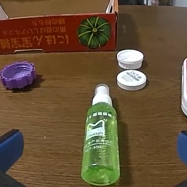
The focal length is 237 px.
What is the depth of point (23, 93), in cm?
31.7
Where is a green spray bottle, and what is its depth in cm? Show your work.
Position in the image: (102, 144)
Endpoints: (84, 135), (118, 135)
Apparent size = 118 - 84 = 34 px
Real size ~ 3.0 cm
Distance = focal length * real size / apparent size = 237 * 3.0 / 34 = 20.9 cm
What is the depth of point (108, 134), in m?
0.207
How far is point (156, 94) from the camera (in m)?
0.308
